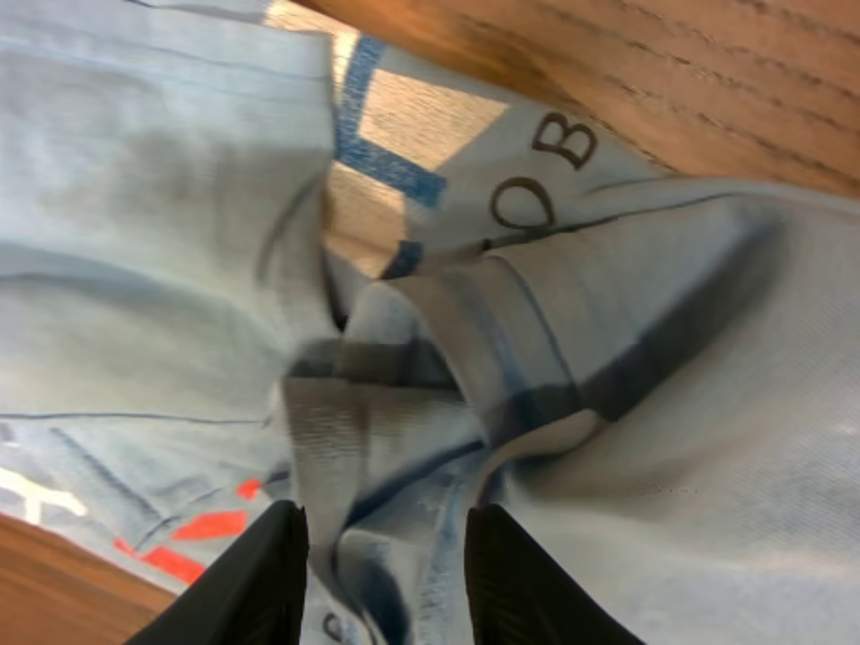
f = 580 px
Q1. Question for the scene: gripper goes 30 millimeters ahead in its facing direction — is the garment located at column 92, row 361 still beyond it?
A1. yes

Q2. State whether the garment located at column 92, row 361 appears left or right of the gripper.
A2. left

